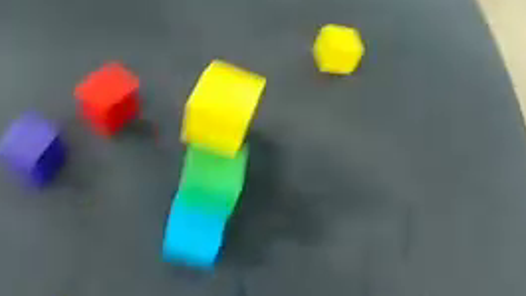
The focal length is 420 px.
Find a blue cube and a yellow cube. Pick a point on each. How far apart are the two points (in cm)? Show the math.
Blue cube: pixel (193, 233), depth ≈ 22.7 cm
Yellow cube: pixel (223, 98), depth ≈ 20.3 cm
Gap across the image ≈ 7.2 cm
Depth gap = 22.7 - 20.3 = 2.4 cm
Distance = √(gap across the image² + depth gap²) = √(7.2² + 2.4²) = 7.6 cm
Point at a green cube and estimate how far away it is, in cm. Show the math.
Position in the image: (211, 183)
Opposite edges: (184, 171), (242, 183)
Size in pixels = √((242 - 184)² + (183 - 171)²) = 59 px
Actual size ≈ 3.0 cm
Distance from the camera = focal length · actual size / size in pixels = 420 · 3.0 / 59 = 21.4 cm
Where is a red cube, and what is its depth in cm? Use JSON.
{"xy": [110, 92], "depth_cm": 26.7}
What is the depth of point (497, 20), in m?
2.366
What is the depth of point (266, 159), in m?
0.301
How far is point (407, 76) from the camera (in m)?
0.395
